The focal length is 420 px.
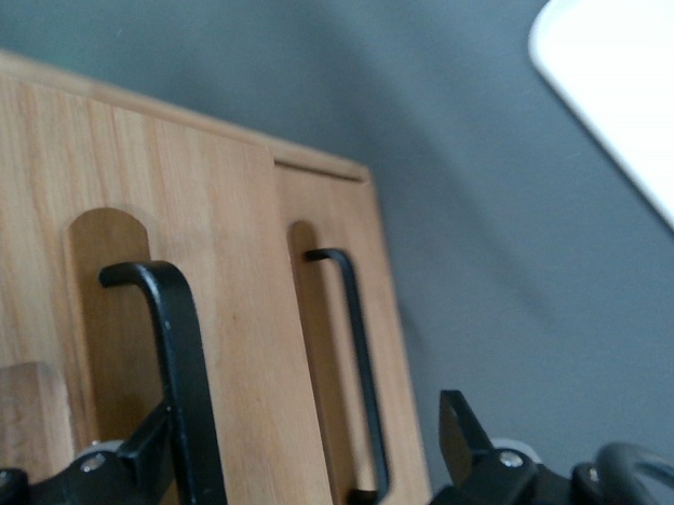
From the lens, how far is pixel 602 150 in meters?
0.300

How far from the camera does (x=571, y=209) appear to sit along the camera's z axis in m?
0.311

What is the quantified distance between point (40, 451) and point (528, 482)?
144mm

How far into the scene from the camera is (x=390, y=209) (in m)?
0.387

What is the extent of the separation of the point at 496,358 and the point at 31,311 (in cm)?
31.9

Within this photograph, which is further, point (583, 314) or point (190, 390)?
point (583, 314)

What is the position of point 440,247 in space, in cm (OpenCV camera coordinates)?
(9.0, -0.4, 36.4)

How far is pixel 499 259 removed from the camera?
340 mm

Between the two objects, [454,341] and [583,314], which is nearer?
[583,314]

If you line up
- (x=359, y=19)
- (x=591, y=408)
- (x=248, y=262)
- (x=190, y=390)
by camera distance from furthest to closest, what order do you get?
(x=359, y=19) → (x=591, y=408) → (x=248, y=262) → (x=190, y=390)

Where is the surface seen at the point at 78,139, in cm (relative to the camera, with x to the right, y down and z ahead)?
(-10.3, -4.5, 16.4)

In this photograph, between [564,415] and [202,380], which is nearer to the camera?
[202,380]

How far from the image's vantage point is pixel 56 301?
0.479 feet

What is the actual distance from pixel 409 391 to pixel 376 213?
6.55 inches

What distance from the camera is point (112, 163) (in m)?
0.174

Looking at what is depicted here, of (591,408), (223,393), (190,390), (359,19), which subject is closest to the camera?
(190,390)

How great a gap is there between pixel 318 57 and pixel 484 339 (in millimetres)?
314

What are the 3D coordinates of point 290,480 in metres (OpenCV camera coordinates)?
(-0.024, 0.118, 0.212)

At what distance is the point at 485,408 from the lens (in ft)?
1.149

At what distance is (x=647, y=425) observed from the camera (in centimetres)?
29.2

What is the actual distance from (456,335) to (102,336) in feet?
0.935

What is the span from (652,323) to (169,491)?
31.9 cm

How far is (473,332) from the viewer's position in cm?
35.2
